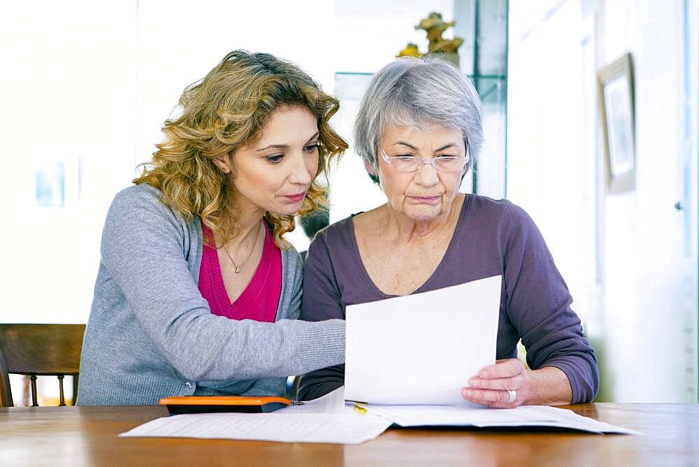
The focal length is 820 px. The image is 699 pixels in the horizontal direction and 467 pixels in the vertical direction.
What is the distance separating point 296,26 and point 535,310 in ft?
6.96

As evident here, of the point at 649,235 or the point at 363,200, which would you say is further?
the point at 649,235

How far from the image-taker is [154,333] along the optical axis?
135 cm

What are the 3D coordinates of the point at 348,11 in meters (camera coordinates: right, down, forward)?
(0.00, -0.90, 3.32)

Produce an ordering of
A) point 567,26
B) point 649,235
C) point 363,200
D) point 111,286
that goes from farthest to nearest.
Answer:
point 567,26, point 649,235, point 363,200, point 111,286

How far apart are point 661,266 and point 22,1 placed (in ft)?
9.96

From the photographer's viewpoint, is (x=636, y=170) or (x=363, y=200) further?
(x=636, y=170)

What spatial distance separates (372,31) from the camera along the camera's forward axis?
3279 millimetres

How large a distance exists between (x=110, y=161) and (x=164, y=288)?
2259 mm

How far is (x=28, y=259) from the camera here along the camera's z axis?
137 inches

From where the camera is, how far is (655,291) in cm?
372

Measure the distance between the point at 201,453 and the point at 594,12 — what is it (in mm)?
4217

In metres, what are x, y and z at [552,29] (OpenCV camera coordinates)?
(1.19, -1.20, 4.81)

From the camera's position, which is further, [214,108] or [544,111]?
[544,111]

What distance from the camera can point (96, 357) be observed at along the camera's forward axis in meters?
1.60

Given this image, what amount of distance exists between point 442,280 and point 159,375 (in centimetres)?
59

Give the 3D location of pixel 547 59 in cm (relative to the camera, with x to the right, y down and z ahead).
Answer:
(119, -104, 493)

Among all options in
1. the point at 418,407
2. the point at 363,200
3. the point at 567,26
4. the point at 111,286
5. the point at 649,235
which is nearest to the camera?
the point at 418,407

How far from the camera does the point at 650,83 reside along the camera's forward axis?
3.74 meters

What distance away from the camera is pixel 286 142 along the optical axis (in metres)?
1.57

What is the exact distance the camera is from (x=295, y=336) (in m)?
1.31

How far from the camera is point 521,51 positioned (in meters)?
5.26

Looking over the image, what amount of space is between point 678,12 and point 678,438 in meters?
3.06
